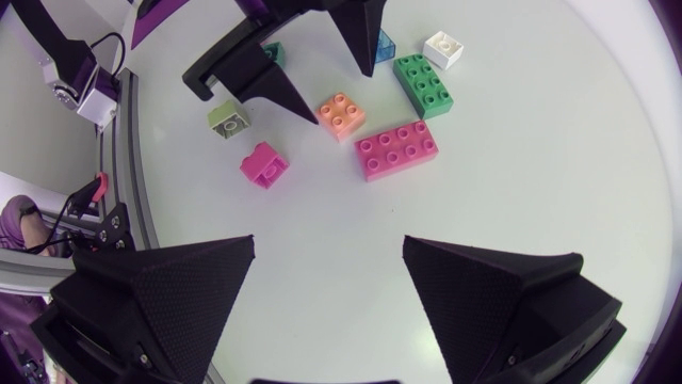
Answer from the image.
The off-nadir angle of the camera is 13 degrees.
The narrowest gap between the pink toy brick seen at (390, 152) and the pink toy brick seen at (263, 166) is 2.4 inches.
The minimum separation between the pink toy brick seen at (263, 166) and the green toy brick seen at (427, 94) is 4.8 inches.
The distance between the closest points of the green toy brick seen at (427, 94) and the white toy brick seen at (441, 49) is 0.6 inches.
